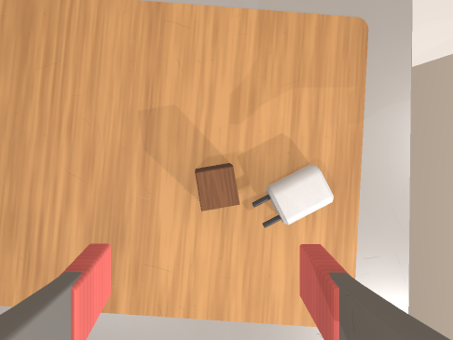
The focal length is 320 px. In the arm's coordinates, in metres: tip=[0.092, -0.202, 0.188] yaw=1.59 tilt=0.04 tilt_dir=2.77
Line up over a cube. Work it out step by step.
Cube: at (216, 186)
Going straight down, the gripper lands at: (202, 195)
Gap right in the image ≈ 0.012 m
Gap up in the image ≈ 0.007 m
Image right, in the arm's axes = (cos(yaw), sin(yaw)) = (cos(1.59), sin(1.59)) = (-0.019, 1.000)
Image up, in the arm's axes = (-sin(yaw), cos(yaw)) = (-1.000, -0.019)
Move = gap right * image right + gap up * image up = 0.012 * (-0.019, 1.000) + 0.007 * (-1.000, -0.019) = (-0.007, 0.012) m
Target = tip + move = (0.092, -0.202) + (-0.007, 0.012) = (0.085, -0.190) m
Distance to move = sqrt((-0.007)^2 + 0.012^2) = 0.014 m
Lined up before the move (within 0.02 m)? 0.014 < 0.02, so yes
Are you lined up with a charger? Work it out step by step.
Charger: at (297, 196)
Going straight down, the gripper lands at: (202, 195)
Gap right in the image ≈ 0.077 m
Gap up in the image ≈ -0.002 m
Image right, in the arm's axes = (cos(yaw), sin(yaw)) = (cos(1.59), sin(1.59)) = (-0.019, 1.000)
Image up, in the arm's axes = (-sin(yaw), cos(yaw)) = (-1.000, -0.019)
Move = gap right * image right + gap up * image up = 0.077 * (-0.019, 1.000) + (-0.002) * (-1.000, -0.019) = (0.001, 0.077) m
Target = tip + move = (0.092, -0.202) + (0.001, 0.077) = (0.093, -0.125) m
Distance to move = sqrt(0.001^2 + 0.077^2) = 0.077 m
Lined up (within 0.02 m)? 0.077 >= 0.02, so no
